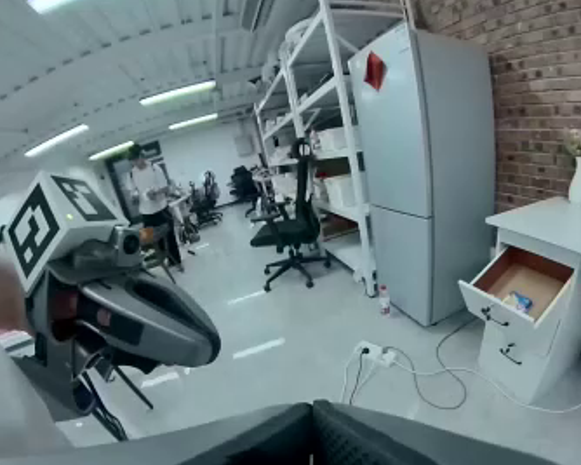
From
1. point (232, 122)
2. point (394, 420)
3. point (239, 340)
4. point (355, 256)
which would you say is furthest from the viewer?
point (232, 122)

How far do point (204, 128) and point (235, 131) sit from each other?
0.610 m

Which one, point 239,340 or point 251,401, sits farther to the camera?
point 239,340

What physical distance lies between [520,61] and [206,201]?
4814mm

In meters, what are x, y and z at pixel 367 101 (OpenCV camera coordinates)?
(0.421, -0.741, 1.388)

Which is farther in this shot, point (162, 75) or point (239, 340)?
point (162, 75)

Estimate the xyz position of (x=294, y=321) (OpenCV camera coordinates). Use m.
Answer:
(0.028, 0.648, 1.855)

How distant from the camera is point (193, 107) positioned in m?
4.783

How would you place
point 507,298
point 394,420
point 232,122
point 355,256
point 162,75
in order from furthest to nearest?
point 232,122 → point 162,75 → point 355,256 → point 507,298 → point 394,420

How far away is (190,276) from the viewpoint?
10.054 feet

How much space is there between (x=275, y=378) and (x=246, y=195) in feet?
12.836

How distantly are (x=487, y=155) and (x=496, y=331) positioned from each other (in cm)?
96.0

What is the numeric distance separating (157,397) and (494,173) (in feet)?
8.243

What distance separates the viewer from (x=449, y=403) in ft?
3.169

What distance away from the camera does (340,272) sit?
92.58 inches

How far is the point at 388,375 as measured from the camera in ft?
4.033

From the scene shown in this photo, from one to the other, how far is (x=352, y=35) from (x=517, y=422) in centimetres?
251.4

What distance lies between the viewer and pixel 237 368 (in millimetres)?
1535

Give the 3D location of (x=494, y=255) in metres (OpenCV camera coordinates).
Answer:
(1.356, 0.119, 1.464)

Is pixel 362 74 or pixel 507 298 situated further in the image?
pixel 362 74

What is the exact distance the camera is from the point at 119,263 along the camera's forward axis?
0.186 metres

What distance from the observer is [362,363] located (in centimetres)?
135.0

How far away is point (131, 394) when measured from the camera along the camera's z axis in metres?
1.472
